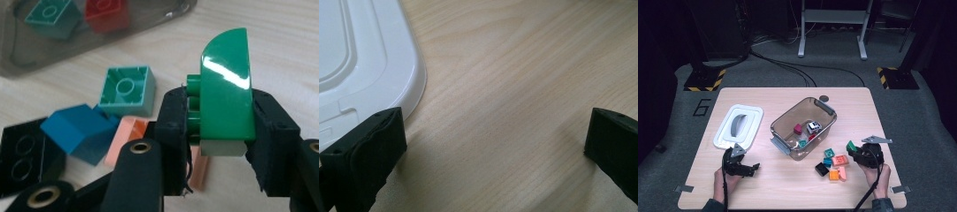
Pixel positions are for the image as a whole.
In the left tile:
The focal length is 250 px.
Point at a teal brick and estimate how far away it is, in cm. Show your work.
Position in the image: (54, 16)
Edge pixels: (38, 2), (73, 30)
Span in pixels = √((73 - 38)² + (30 - 2)²) = 45 px
Actual span ≈ 3.1 cm
Distance = focal length · actual span / span in pixels = 250 · 3.1 / 45 = 17.2 cm
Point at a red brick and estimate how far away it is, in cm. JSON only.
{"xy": [106, 8], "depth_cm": 19.1}
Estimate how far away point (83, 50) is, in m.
0.22
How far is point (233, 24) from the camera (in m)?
0.22
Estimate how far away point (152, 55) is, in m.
0.21
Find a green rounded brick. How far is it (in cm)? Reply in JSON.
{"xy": [227, 94], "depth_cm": 9.2}
